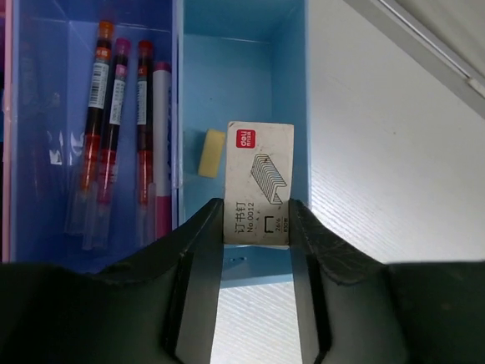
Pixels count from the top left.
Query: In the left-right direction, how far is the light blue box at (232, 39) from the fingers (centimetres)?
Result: About 2.2 cm left.
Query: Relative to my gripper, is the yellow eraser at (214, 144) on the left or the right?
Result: It's left for the yellow eraser at (214, 144).
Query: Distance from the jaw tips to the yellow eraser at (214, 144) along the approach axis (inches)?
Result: Estimated 2.8 in.
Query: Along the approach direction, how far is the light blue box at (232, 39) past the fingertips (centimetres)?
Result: The light blue box at (232, 39) is 15.1 cm ahead.
